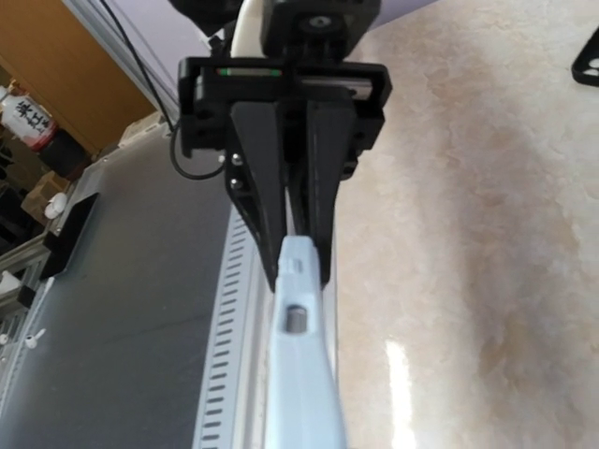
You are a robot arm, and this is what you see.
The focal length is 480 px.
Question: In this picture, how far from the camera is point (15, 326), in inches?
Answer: 25.7

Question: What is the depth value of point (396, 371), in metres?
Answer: 0.320

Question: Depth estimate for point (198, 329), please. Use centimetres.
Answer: 44.5

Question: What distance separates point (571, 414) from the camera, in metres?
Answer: 0.242

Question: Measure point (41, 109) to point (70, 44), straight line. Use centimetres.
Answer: 65.1

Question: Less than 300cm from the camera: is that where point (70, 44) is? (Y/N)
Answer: Y.

